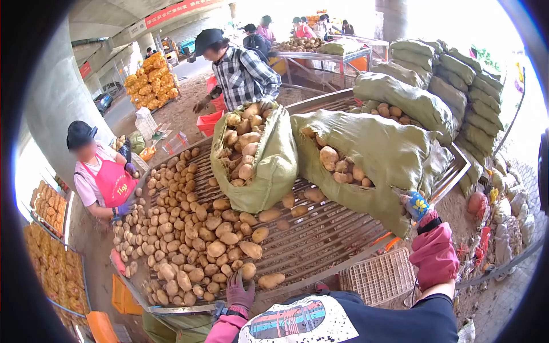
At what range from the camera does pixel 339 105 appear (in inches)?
47.58

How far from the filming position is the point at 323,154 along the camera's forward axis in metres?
0.647

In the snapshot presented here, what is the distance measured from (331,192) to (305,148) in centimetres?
22.3

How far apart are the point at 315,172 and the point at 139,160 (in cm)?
269.9

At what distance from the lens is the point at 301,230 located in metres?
0.702

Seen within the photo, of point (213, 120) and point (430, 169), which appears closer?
point (430, 169)

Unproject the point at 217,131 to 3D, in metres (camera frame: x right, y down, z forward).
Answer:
(-0.350, -0.210, 0.856)

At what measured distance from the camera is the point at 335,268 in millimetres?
541

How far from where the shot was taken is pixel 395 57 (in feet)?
6.743

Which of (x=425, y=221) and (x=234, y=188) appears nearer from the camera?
(x=425, y=221)

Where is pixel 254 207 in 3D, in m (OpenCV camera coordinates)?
(-0.128, 0.149, 0.713)

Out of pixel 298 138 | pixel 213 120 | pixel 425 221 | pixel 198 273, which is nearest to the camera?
pixel 425 221

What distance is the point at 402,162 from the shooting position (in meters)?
0.500

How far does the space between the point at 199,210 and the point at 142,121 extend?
338.0 cm

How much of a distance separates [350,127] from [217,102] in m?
2.905

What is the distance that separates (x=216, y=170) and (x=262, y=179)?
234mm

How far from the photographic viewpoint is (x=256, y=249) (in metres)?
0.619

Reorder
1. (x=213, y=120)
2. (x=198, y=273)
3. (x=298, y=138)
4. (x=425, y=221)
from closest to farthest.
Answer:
(x=425, y=221)
(x=198, y=273)
(x=298, y=138)
(x=213, y=120)

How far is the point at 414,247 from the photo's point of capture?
0.344m

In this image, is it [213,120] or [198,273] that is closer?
[198,273]

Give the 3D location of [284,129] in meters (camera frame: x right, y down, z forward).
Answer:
(-0.001, -0.183, 0.757)

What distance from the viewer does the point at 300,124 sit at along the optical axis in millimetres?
824

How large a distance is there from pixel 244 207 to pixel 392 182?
587mm
